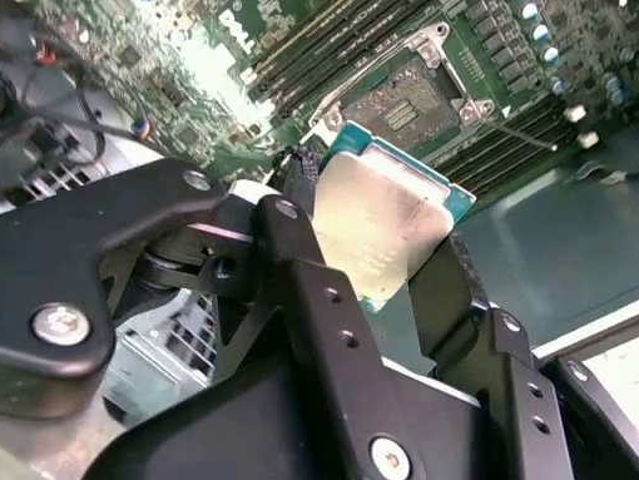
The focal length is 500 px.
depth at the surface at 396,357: 12 inches
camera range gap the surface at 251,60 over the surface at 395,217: 6 inches
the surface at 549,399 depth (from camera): 4 inches
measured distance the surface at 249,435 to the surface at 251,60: 11 inches
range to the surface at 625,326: 8 inches
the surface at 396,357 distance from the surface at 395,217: 7 inches
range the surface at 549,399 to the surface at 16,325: 4 inches
